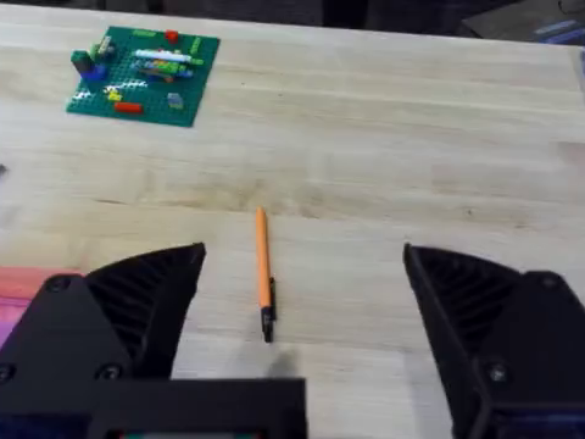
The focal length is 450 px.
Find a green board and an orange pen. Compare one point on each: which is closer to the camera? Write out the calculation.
Green board: at (144, 90), depth ≈ 57.3 cm
Orange pen: at (266, 285), depth ≈ 44.4 cm
Depths: 44.4 < 57.3
Closer: orange pen
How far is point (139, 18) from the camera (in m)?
0.646
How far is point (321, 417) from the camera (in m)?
0.397
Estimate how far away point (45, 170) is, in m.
0.517
